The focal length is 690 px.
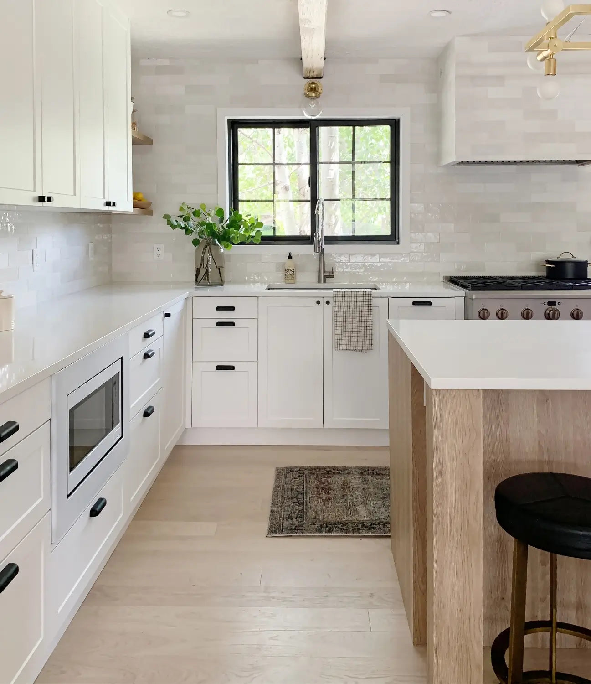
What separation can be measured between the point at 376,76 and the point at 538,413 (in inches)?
125

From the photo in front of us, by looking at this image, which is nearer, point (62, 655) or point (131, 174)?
point (62, 655)

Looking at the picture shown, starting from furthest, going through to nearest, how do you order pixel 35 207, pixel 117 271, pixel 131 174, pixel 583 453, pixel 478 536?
pixel 117 271 → pixel 131 174 → pixel 35 207 → pixel 583 453 → pixel 478 536

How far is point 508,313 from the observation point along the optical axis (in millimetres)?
3953

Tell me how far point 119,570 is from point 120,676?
68cm

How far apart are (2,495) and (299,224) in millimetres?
3493

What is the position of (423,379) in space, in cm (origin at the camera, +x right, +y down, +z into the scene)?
(38, 11, 204)

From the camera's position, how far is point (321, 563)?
274 cm

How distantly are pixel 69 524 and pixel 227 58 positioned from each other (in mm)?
3438

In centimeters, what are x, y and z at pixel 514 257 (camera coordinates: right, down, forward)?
(147, -56, 462)

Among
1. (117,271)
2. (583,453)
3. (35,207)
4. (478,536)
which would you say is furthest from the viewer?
(117,271)

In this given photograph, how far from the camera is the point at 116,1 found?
3549 millimetres

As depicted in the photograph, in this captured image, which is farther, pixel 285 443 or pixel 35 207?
pixel 285 443

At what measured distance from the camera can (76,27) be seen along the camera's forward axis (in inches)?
116

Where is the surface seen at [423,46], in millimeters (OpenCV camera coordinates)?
(794, -1837, 4289)

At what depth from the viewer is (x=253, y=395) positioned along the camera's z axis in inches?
164

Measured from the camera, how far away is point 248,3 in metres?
3.52

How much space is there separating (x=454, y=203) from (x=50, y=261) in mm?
2598

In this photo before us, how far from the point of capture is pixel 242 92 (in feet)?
15.0

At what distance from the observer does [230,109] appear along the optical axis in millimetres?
4566

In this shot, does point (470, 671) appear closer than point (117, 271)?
Yes

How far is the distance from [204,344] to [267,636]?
2.19m

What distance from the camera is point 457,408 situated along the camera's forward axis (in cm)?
168
